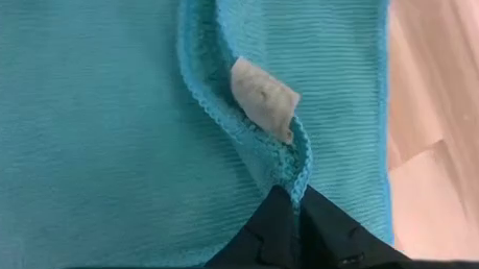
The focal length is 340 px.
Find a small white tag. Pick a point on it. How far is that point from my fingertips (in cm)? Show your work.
Where the fingertips would meet: at (285, 196), depth ≈ 10.9 cm
Small white tag: at (267, 99), depth ≈ 12.1 cm
Ahead = object depth - fingertip depth = 12.1 - 10.9 = 1.2 cm
Right of the fingertips ≈ -0.5 cm
Down from the fingertips ≈ -3.3 cm
Straight-line distance = √(ahead² + right² + down²) = √(1.2² + (-0.5)² + (-3.3)²) = 3.5 cm
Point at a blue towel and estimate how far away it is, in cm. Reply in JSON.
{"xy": [119, 168], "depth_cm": 12.1}
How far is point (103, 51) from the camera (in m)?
0.120
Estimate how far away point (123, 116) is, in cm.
12.1
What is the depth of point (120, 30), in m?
0.121
